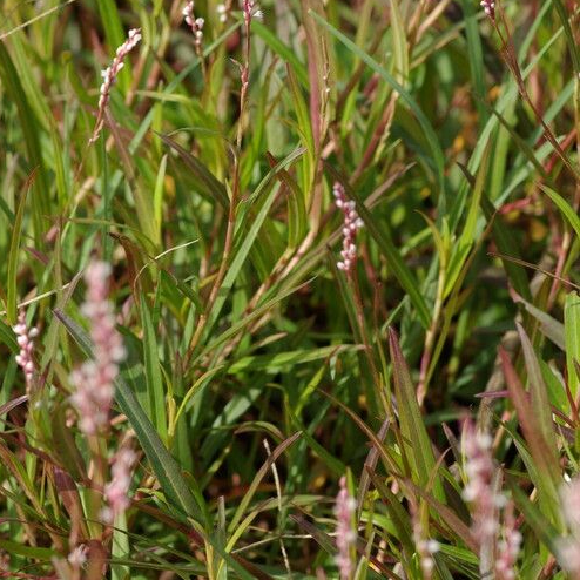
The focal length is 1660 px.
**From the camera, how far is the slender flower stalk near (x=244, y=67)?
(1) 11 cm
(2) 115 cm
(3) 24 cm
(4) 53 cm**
4

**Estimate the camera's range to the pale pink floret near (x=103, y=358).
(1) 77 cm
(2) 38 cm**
2

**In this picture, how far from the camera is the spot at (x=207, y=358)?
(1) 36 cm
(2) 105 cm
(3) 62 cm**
3

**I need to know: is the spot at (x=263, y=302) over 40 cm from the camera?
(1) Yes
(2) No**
1

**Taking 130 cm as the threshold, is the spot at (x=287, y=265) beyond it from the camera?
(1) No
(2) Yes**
1

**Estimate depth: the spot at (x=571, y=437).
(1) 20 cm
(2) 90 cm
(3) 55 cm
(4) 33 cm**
3

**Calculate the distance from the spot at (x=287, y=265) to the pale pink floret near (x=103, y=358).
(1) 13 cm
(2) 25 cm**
2

